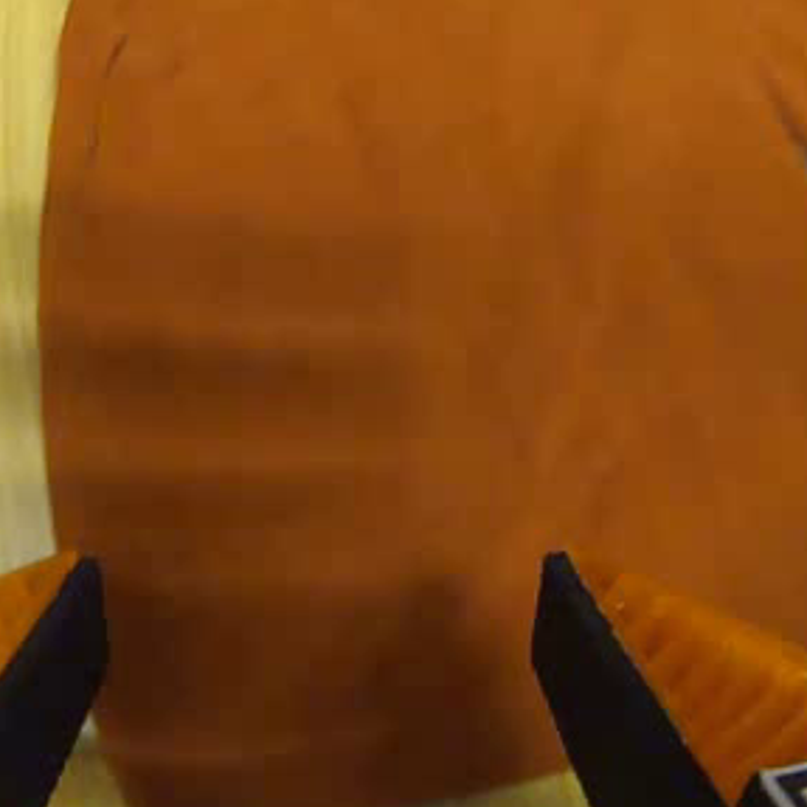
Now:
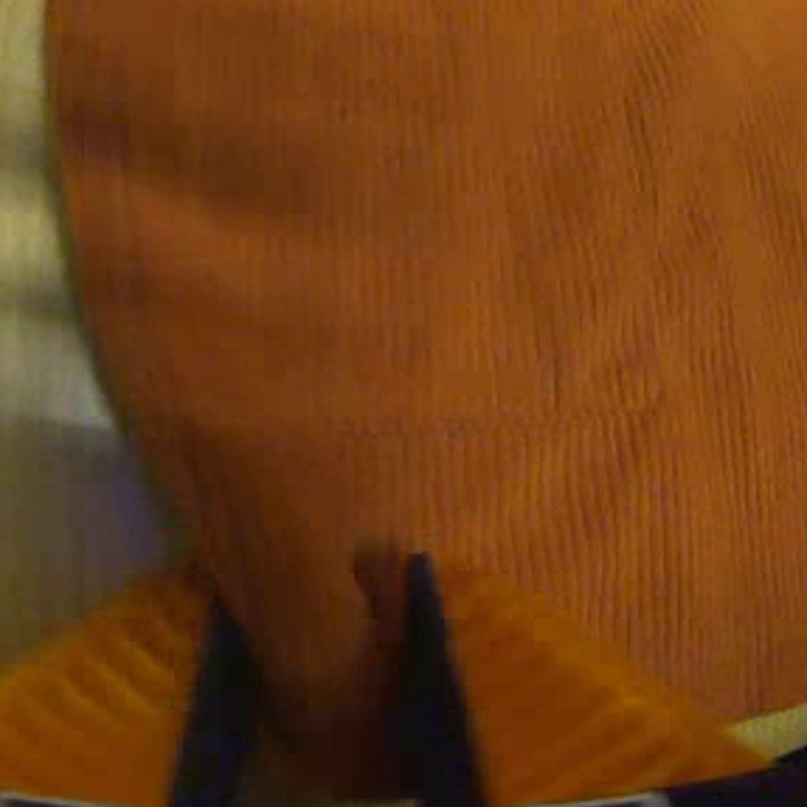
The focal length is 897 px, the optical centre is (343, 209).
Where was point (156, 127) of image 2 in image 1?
[155, 338]
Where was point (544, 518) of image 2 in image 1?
hidden
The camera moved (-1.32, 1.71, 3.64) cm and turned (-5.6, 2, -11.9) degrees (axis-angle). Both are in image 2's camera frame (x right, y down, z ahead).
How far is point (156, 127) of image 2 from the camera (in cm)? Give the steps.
In image 1: (155, 338)
Lens distortion: too large to triangulate
Depth ~ 15.7 cm
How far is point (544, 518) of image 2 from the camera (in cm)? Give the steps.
In image 1: hidden, so can't triangulate
Depth ~ 15.2 cm
